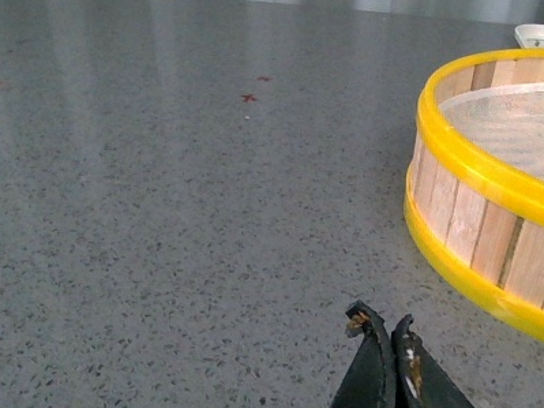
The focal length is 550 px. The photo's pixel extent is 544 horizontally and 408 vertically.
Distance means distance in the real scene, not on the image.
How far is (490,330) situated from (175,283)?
141 mm

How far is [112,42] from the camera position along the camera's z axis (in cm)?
58.4

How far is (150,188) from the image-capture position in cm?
32.6

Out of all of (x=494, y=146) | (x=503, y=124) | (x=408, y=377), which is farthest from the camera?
(x=503, y=124)

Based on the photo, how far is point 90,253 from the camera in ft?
0.895

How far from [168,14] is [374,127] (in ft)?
1.313

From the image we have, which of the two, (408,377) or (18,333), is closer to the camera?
(408,377)

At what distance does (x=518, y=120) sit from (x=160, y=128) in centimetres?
24.5

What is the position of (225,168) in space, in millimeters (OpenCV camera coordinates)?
(-28, -22, 348)

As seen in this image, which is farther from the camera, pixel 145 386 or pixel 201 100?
pixel 201 100

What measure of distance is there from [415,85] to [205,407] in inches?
14.64

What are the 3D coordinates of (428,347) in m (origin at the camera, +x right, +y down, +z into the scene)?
(0.064, 0.058, 0.214)

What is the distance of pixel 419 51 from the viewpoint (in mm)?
579

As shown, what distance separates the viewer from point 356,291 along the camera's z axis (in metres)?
0.245

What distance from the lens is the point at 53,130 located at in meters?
0.396

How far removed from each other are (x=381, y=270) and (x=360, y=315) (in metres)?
0.139

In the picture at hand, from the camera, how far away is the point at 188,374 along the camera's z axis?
0.206 m

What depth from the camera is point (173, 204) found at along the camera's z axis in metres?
0.311

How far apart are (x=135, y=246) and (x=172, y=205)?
0.040 m

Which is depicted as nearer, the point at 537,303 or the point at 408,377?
the point at 408,377

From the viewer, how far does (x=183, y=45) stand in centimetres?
57.9

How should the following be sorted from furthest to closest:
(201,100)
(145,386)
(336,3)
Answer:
(336,3) → (201,100) → (145,386)

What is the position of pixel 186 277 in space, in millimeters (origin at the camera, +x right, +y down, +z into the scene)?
(-39, 34, 255)
